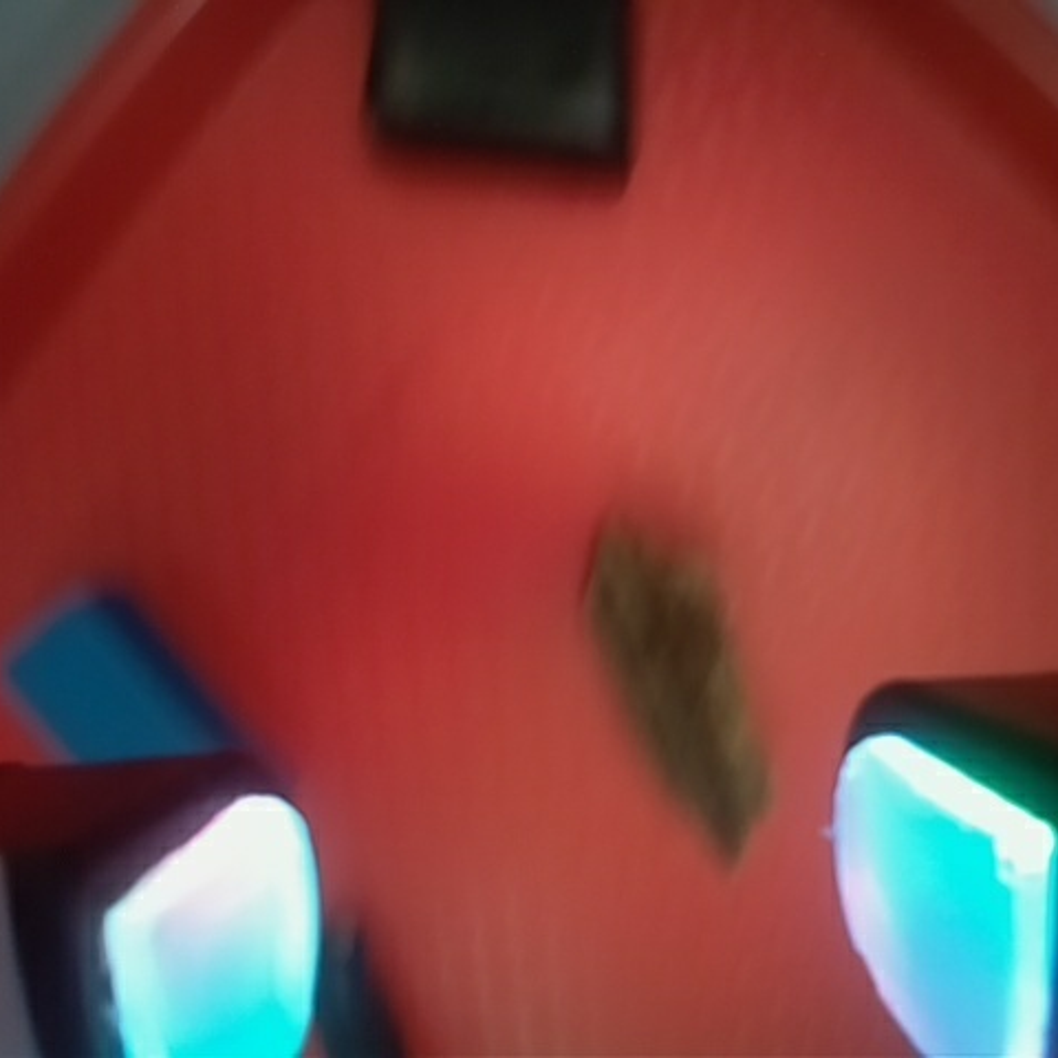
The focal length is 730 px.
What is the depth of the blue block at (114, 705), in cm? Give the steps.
True span ≈ 2.9 cm
Opposite edges: (62, 748), (174, 659)
Span in pixels = √((174 - 62)² + (748 - 659)²) = 143 px
Distance = focal length · true span / span in pixels = 730 · 2.9 / 143 = 14.8 cm
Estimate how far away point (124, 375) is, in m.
0.15
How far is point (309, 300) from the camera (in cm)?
15.1
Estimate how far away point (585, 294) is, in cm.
15.2
